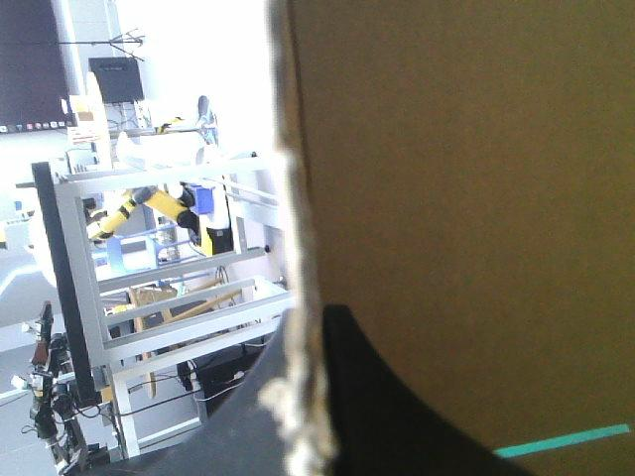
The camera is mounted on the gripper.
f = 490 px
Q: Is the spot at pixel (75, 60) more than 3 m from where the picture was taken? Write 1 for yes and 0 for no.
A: 1
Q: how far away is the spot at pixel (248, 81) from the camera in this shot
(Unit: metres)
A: Approximately 2.9 m
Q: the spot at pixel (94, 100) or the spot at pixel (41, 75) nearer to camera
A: The spot at pixel (94, 100)
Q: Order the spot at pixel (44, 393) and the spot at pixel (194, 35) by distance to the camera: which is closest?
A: The spot at pixel (44, 393)
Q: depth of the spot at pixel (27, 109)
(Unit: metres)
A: Approximately 4.6 m
